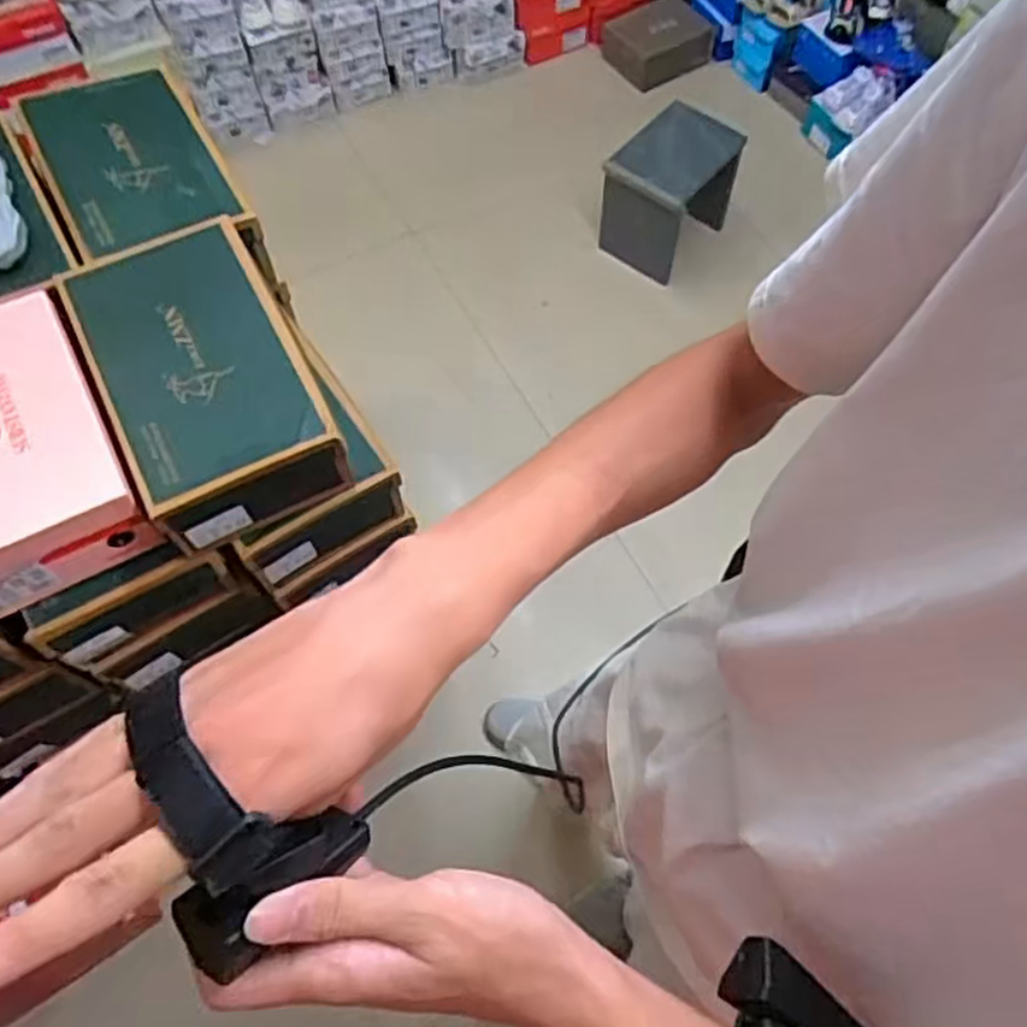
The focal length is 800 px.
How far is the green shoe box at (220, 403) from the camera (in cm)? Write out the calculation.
Opposite edges: (144, 248), (261, 524)
Physical span ≈ 32.2 cm
Span in the image = √((261 - 144)² + (524 - 248)²) = 300 px
Depth = focal length · physical span / span in the image = 800 · 32.2 / 300 = 85.9 cm
